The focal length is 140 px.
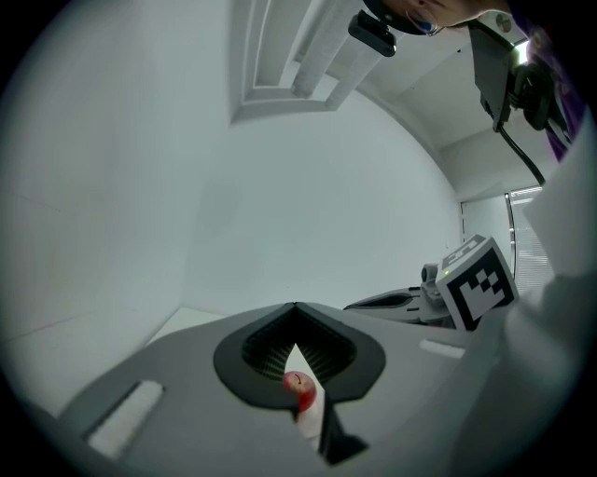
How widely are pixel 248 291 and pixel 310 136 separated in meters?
0.799

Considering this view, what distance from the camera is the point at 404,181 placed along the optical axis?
906 millimetres

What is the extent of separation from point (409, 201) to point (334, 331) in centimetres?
123.5

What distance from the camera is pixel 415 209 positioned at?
0.933m

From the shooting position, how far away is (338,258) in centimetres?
65.1

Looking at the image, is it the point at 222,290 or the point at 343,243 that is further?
the point at 343,243

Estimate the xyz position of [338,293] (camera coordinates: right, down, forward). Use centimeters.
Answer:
(19.2, 27.1, 64.3)

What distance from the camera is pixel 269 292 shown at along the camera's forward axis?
54.0cm

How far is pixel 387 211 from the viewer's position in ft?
2.611

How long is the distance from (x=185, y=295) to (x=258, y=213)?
437mm

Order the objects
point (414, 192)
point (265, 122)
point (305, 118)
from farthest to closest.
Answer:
1. point (414, 192)
2. point (305, 118)
3. point (265, 122)

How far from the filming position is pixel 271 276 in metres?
0.548

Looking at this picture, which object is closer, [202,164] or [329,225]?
[202,164]

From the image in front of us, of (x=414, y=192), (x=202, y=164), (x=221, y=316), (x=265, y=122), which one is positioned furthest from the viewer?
(x=414, y=192)

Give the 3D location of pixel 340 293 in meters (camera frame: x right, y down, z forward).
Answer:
(0.208, 0.279, 0.647)

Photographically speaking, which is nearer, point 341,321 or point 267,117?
point 341,321

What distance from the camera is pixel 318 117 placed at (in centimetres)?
67.8

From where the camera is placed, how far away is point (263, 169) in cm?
55.9

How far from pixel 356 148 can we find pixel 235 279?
965 millimetres

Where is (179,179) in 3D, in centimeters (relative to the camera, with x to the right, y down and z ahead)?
(-32.8, -16.1, 30.4)

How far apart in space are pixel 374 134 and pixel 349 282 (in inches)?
41.65

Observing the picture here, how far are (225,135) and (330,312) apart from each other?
74.5cm

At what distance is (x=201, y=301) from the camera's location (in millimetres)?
451
